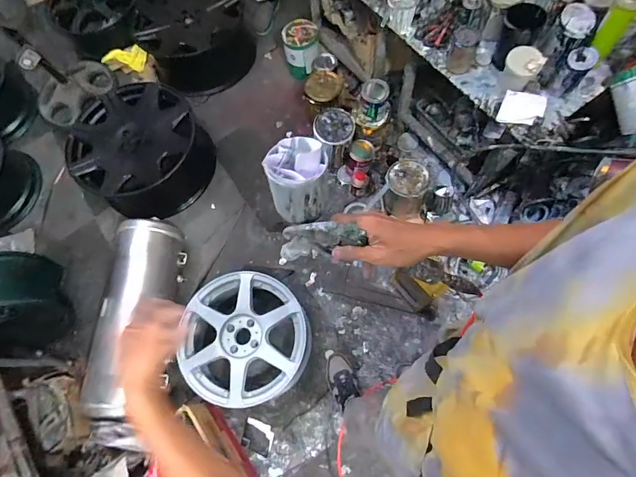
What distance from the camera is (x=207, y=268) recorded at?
1615 millimetres

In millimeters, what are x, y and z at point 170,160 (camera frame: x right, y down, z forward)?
(-644, -341, 1629)

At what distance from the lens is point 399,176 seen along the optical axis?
1.456 m

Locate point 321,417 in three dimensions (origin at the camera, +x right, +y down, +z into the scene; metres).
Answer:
(0.012, 0.658, 1.369)

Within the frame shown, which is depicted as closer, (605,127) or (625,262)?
(625,262)

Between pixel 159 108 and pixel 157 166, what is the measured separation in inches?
10.66

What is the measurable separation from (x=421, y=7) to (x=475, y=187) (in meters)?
0.703

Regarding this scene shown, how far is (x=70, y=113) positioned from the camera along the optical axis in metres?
2.089

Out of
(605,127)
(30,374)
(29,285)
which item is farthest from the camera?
(30,374)

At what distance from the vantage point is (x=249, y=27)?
2037mm

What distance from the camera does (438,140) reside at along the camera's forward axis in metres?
1.596

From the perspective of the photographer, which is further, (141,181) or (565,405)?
(141,181)

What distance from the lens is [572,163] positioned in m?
1.297

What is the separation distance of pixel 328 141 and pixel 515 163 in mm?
728

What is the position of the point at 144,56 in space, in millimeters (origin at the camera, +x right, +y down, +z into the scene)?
(-982, -1026, 2106)

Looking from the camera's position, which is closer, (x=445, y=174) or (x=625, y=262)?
(x=625, y=262)

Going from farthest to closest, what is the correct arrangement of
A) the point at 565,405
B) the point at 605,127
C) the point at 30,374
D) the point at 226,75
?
1. the point at 226,75
2. the point at 30,374
3. the point at 605,127
4. the point at 565,405

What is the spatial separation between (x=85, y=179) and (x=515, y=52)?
5.467 feet

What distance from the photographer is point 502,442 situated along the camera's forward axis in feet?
0.815

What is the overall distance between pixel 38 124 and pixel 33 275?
1101 mm

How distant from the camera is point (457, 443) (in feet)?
1.073

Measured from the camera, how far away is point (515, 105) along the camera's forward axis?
107.5cm

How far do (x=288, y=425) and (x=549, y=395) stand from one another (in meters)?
1.316
